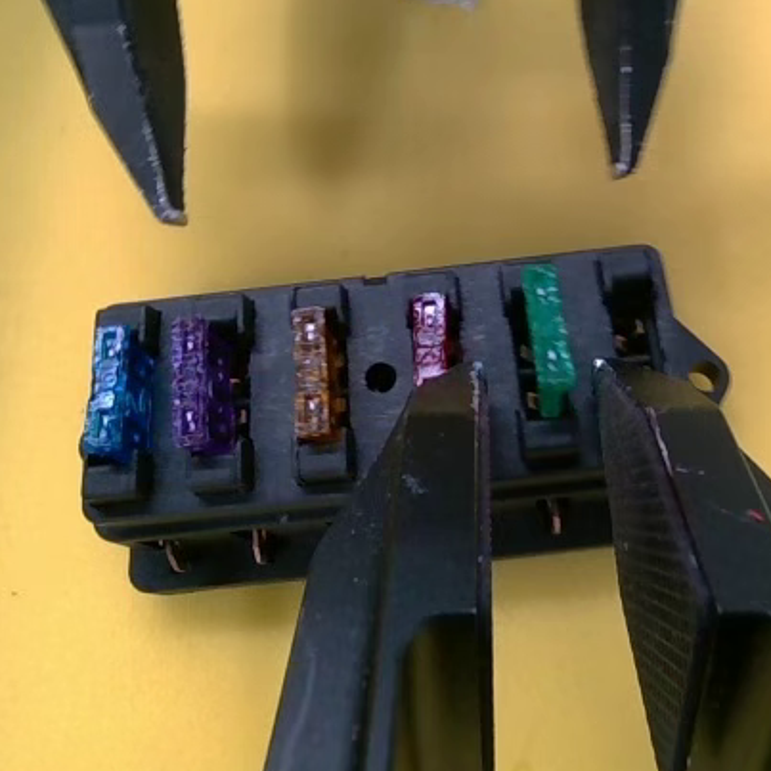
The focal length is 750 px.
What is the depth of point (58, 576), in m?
0.13
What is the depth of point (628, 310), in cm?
12.2
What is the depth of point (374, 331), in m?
0.12
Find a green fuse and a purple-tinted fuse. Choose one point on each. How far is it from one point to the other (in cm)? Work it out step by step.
Green fuse: at (540, 278), depth ≈ 11.7 cm
Purple-tinted fuse: at (203, 406), depth ≈ 11.1 cm
Difference across the image ≈ 5.4 cm
Depth difference = 11.7 - 11.1 = 0.6 cm
Distance = √(difference across the image² + depth difference²) = √(5.4² + 0.6²) = 5.4 cm
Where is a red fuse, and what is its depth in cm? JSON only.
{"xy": [429, 307], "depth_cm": 11.7}
